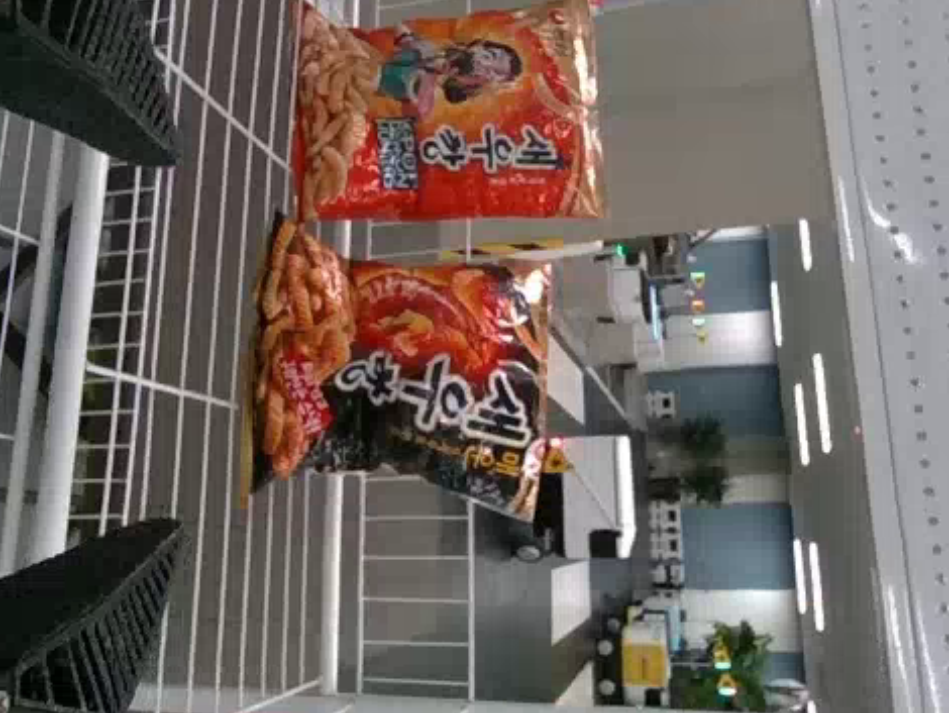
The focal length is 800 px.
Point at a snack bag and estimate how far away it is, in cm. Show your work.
Location: (431, 120)
Opposite edges: (297, 110), (594, 108)
Span in the image = sqrt((594 - 297)^2 + (110 - 108)^2) = 297 px
Actual span ≈ 20.0 cm
Depth = focal length * actual span / span in the image = 800 * 20.0 / 297 = 53.9 cm
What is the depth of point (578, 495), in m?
4.551
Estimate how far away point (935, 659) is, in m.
0.435
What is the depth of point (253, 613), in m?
0.457
